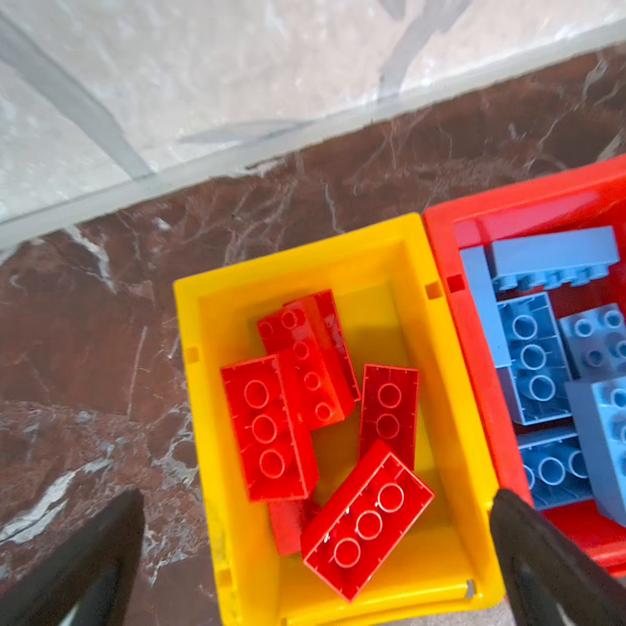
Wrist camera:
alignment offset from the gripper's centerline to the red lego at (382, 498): 1.3 in to the right / 2.7 in down.
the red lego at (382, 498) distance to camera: 6.8 in.
